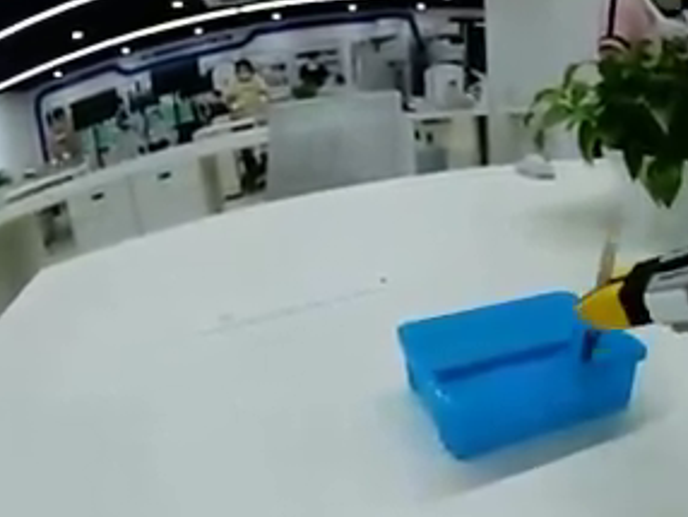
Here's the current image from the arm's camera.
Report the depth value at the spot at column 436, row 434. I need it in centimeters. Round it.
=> Depth: 36cm.
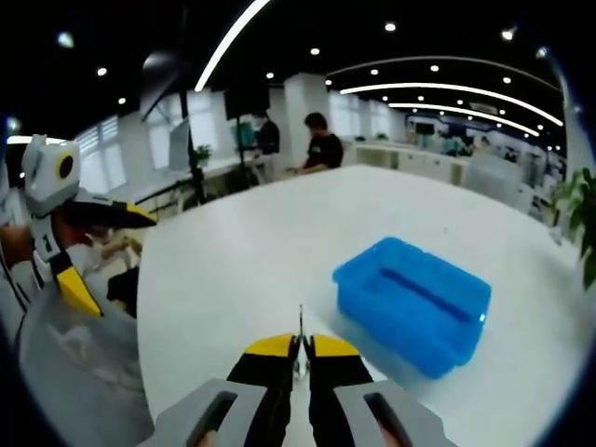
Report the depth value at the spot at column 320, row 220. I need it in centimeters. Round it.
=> Depth: 46cm.
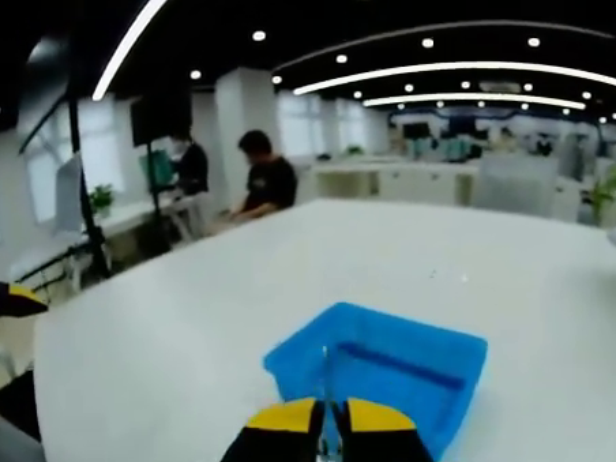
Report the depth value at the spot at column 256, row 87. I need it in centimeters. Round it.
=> Depth: 343cm.
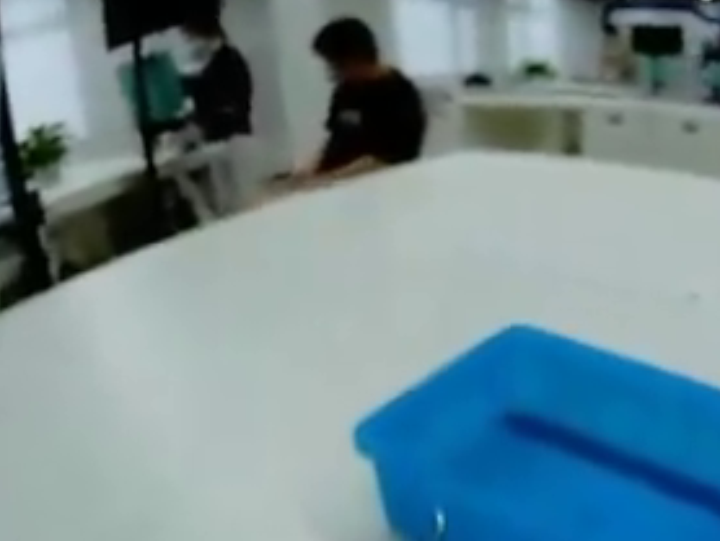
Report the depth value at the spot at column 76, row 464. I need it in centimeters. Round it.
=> Depth: 31cm.
